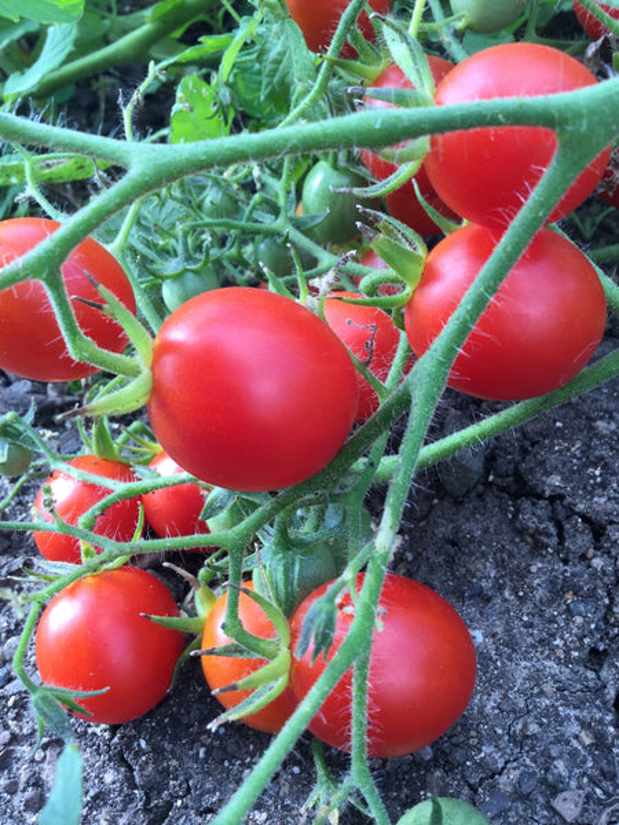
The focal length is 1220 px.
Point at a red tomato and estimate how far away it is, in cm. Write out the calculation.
Pixel: (251, 391)
Opposite edges: (160, 333), (341, 443)
Size in the image = √((341 − 160)² + (443 − 333)²) = 212 px
Physical size ≈ 3.4 cm
Depth = focal length × physical size ÷ size in the image = 1220 × 3.4 ÷ 212 = 19.6 cm
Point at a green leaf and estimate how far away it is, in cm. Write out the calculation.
Pixel: (197, 112)
Opposite edges: (191, 74), (201, 139)
Size in the image = √((201 − 191)² + (139 − 74)²) = 66 px
Physical size ≈ 1.4 cm
Depth = focal length × physical size ÷ size in the image = 1220 × 1.4 ÷ 66 = 25.9 cm
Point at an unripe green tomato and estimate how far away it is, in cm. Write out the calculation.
Pixel: (332, 202)
Opposite edges: (325, 161), (339, 242)
Size in the image = √((339 − 325)² + (242 − 161)²) = 82 px
Physical size ≈ 1.8 cm
Depth = focal length × physical size ÷ size in the image = 1220 × 1.8 ÷ 82 = 26.8 cm
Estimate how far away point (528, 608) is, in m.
0.243
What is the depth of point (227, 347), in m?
0.193
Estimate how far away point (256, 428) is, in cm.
19.4
